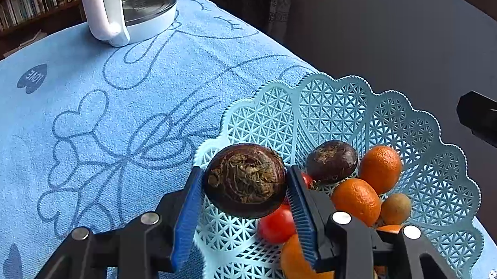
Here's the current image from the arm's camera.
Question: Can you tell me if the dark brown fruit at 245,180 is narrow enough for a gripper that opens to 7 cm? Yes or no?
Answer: yes

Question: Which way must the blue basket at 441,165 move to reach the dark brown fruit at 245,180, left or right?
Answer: left

